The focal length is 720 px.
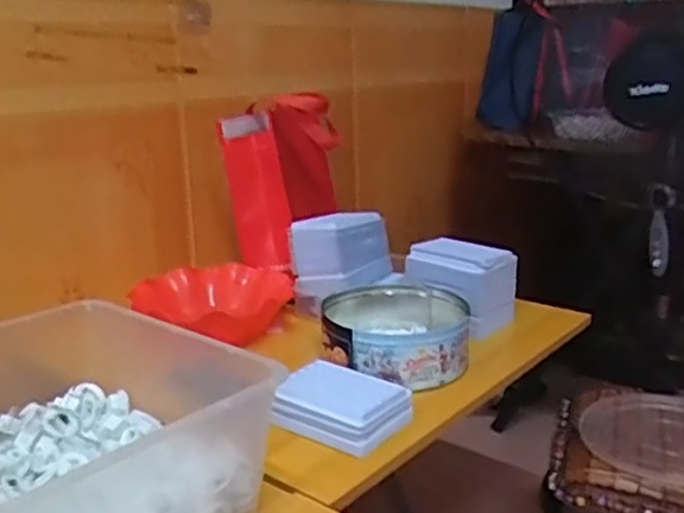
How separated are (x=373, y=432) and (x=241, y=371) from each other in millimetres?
153

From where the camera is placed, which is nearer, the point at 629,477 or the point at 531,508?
the point at 629,477

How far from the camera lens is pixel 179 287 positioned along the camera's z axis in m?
1.028

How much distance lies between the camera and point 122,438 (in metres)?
0.647

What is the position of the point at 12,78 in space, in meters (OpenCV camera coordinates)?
(-0.396, -0.213, 0.864)

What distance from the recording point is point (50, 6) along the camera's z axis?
0.884 meters

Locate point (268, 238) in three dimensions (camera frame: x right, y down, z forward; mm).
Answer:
(-111, -28, 1092)

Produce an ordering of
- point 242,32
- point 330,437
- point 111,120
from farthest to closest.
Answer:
point 242,32
point 111,120
point 330,437

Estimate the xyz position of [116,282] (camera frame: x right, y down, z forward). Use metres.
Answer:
(-0.338, 0.038, 1.080)

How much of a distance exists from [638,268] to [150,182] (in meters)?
1.139

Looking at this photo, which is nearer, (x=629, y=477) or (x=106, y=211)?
(x=629, y=477)

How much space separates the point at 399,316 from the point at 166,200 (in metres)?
0.408

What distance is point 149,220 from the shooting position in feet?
3.578

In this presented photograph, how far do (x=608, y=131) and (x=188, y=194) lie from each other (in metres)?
0.721

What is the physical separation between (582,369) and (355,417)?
1394 mm

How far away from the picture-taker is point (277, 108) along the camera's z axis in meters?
1.043

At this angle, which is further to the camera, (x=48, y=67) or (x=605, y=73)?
(x=605, y=73)

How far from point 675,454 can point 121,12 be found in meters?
0.917

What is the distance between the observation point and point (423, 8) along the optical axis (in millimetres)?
1055

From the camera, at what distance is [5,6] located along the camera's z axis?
0.865 m

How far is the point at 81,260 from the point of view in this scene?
3.377 feet

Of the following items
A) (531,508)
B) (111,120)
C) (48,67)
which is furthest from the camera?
(531,508)

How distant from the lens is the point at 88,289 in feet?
3.404
